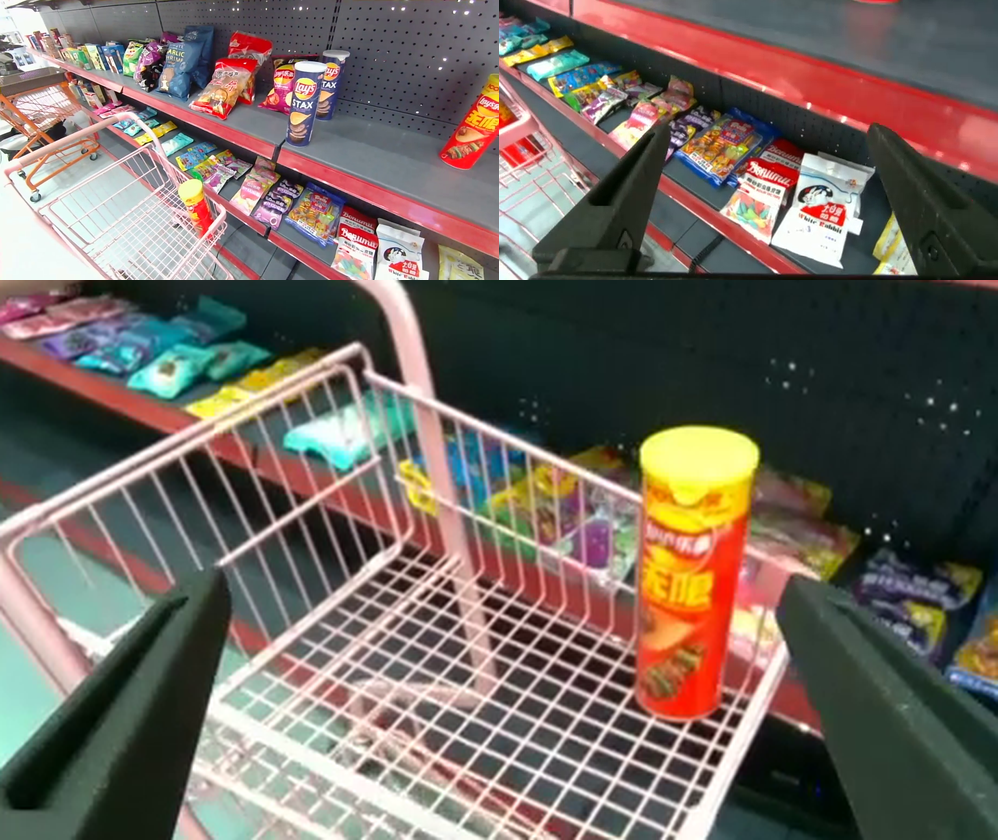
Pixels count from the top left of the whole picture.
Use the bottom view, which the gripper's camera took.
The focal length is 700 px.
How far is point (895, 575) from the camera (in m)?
0.793
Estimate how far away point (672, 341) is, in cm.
86.9
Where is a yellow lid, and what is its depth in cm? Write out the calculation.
Pixel: (699, 458)
Endpoints: (642, 466), (759, 458)
Apparent size = √((759 - 642)² + (466 - 458)²) = 117 px
Real size ≈ 6.9 cm
Depth = focal length × real size / apparent size = 700 × 6.9 / 117 = 41.3 cm
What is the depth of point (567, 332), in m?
0.941
